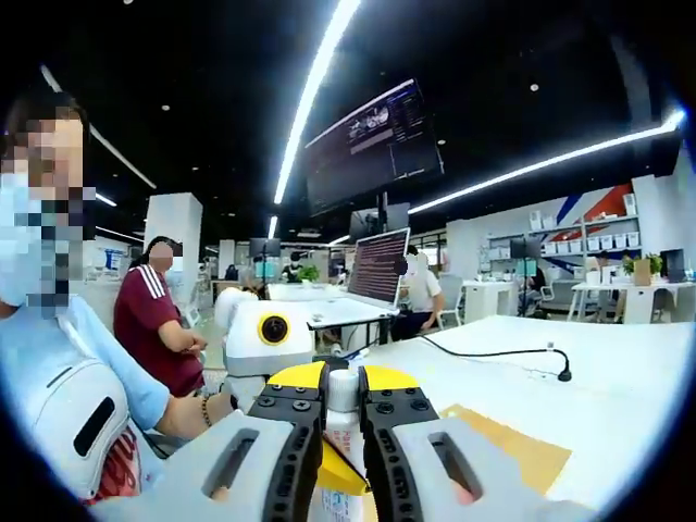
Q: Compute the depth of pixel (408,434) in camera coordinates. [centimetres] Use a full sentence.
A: Pixel (408,434) sits 4.9 centimetres from the camera.
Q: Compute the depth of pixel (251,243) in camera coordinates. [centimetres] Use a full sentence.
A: Pixel (251,243) sits 398.6 centimetres from the camera.
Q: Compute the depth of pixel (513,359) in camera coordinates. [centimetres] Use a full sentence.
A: Pixel (513,359) sits 42.8 centimetres from the camera.
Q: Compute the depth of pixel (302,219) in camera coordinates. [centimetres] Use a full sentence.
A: Pixel (302,219) sits 552.2 centimetres from the camera.
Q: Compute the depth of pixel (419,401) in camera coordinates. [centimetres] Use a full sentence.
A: Pixel (419,401) sits 6.8 centimetres from the camera.
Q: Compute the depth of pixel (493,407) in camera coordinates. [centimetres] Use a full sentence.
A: Pixel (493,407) sits 26.5 centimetres from the camera.
